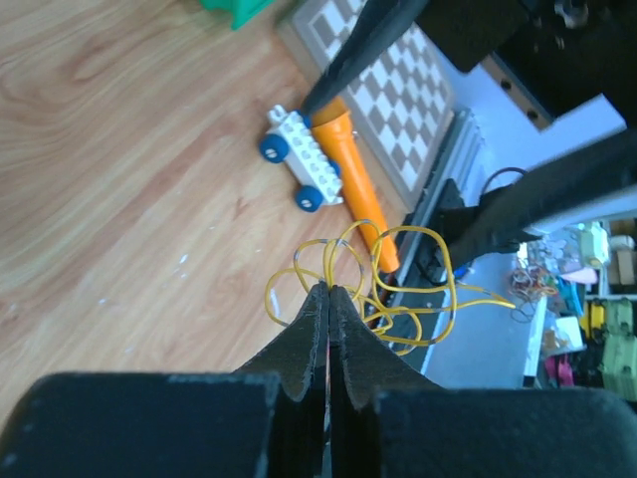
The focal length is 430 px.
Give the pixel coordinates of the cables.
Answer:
(375, 289)

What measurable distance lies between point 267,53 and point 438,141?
1.098ft

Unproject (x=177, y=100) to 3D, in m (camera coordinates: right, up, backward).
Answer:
(-0.117, 0.115, -0.361)

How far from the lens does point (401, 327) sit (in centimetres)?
57.3

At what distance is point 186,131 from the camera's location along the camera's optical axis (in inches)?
14.33

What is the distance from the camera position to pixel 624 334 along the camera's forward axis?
378.6cm

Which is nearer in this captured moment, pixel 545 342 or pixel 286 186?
pixel 286 186

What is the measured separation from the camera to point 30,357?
266mm

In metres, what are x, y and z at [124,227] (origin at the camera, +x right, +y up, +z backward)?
(-0.141, 0.008, -0.317)

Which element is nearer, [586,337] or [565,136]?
[565,136]

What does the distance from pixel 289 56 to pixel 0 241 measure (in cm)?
33.0

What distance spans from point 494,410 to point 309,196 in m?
0.41

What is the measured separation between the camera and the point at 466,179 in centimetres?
79.5

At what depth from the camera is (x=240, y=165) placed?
40.3 cm

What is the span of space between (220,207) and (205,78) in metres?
0.12

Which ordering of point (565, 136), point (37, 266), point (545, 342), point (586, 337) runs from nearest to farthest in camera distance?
point (37, 266) → point (565, 136) → point (545, 342) → point (586, 337)

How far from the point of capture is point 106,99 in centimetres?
31.7

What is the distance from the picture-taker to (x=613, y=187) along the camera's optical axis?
155 millimetres
